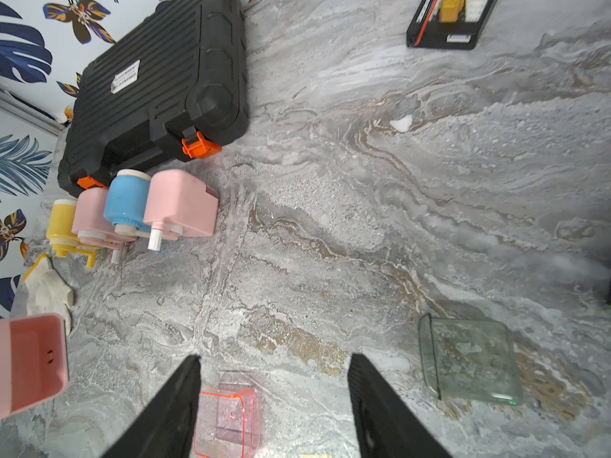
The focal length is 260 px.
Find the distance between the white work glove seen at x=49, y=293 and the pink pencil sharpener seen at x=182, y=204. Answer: 15.7 in
